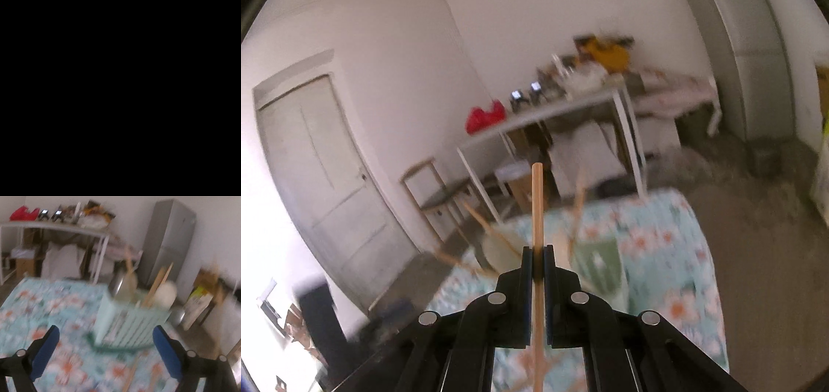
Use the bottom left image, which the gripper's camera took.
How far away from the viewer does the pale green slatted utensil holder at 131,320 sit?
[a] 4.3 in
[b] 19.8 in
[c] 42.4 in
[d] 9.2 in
d
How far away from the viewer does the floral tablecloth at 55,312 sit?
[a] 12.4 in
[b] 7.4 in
a
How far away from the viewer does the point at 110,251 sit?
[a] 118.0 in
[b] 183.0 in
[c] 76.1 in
c
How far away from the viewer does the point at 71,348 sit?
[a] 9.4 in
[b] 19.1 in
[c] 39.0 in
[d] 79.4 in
a
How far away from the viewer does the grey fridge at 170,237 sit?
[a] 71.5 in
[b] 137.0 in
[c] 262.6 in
a
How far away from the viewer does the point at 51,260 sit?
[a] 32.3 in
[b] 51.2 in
b
